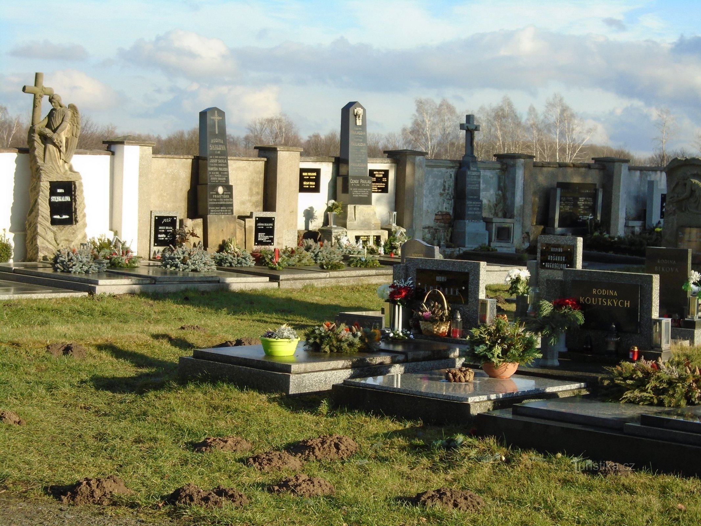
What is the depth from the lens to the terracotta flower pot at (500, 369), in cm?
800.8
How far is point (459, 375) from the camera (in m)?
7.801
